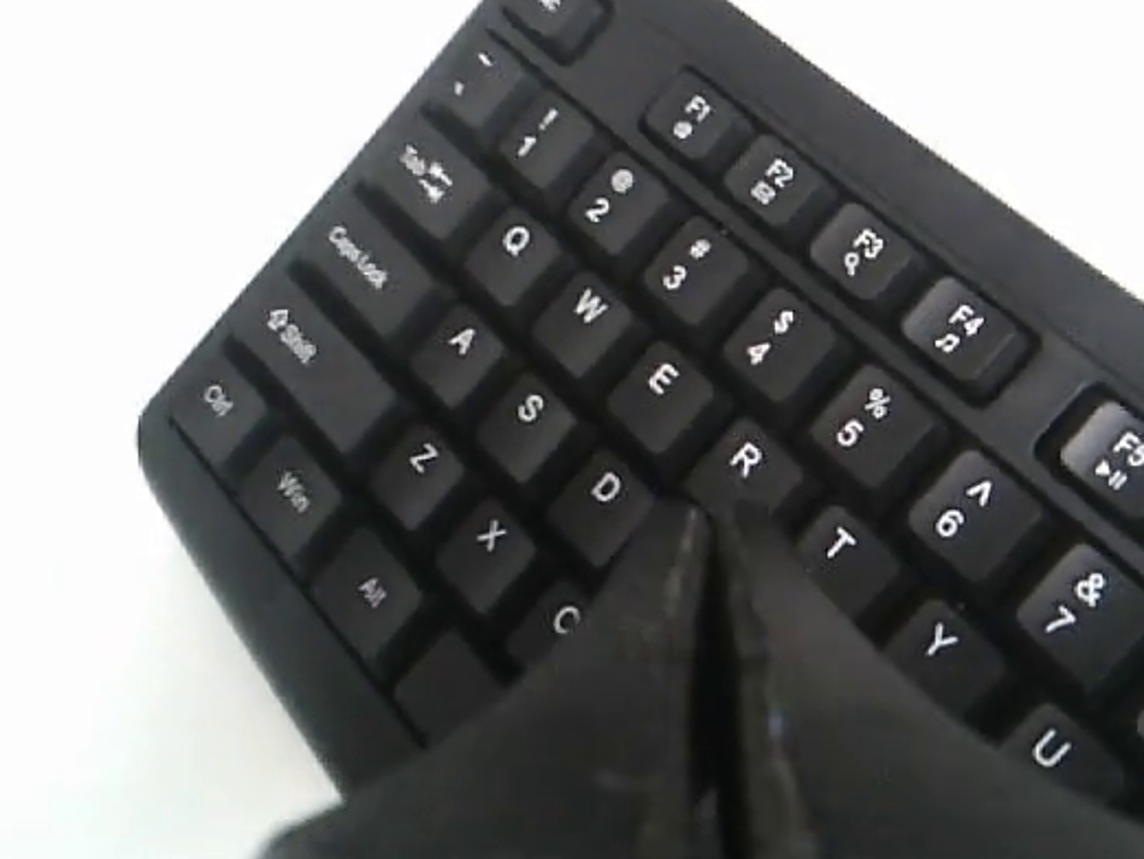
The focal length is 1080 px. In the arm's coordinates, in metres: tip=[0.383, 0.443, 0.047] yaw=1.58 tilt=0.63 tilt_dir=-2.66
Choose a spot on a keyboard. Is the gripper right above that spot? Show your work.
Keyboard: at (626, 264)
Where the gripper would land: (791, 619)
Offset right in the image ≈ -0.028 m
Offset up in the image ≈ 0.056 m
Image right, in the arm's axes = (cos(yaw), sin(yaw)) = (cos(1.58), sin(1.58)) = (-0.009, 1.000)
Image up, in the arm's axes = (-sin(yaw), cos(yaw)) = (-1.000, -0.009)
Move = offset right × image right + offset up × image up = -0.028 × (-0.009, 1.000) + 0.056 × (-1.000, -0.009) = (-0.056, -0.029) m
New position = tip + move = (0.383, 0.443) + (-0.056, -0.029) = (0.327, 0.414) m
Distance to move = √((-0.056)² + (-0.029)²) = 0.063 m
Lined up (within 0.02 m)? 0.063 ≥ 0.02, so no
